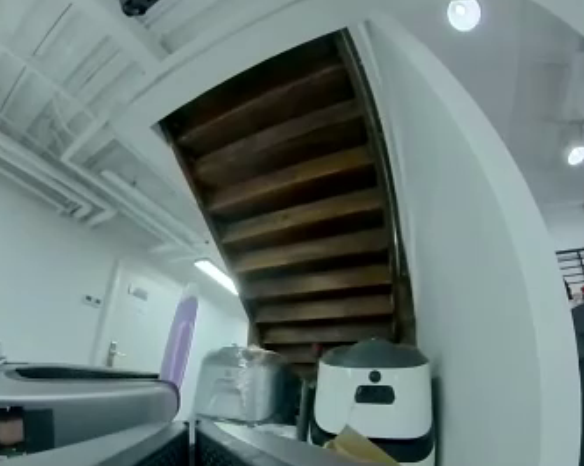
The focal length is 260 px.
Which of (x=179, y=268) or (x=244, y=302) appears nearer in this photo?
(x=244, y=302)

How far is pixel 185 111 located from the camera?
1.67m

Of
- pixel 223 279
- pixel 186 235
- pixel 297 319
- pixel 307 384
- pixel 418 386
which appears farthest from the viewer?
pixel 223 279

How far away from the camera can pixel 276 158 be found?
1737 mm

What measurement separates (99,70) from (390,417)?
2.40 metres

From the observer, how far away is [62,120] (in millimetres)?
1466

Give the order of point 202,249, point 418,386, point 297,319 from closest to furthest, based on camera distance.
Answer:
point 418,386 → point 297,319 → point 202,249

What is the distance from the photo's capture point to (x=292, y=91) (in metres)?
1.51

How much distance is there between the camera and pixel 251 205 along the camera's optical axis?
6.159ft

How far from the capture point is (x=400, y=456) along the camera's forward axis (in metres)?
0.84

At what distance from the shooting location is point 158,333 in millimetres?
2600

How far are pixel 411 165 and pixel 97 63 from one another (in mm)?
1902

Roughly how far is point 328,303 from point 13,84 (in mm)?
2896

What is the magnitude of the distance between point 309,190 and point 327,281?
2.220ft

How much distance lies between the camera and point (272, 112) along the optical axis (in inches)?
63.67

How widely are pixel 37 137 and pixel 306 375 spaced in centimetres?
302.1

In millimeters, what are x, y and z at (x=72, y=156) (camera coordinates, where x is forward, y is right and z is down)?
(1466, -1480, -641)

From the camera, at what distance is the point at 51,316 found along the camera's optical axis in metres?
1.50

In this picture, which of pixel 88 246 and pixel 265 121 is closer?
pixel 265 121

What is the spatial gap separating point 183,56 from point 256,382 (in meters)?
1.75

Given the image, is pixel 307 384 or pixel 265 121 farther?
pixel 307 384

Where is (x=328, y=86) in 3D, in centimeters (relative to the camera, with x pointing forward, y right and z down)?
(150.7, 23.8, -80.9)

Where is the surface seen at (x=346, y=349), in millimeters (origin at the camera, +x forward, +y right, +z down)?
(1176, 270, 511)
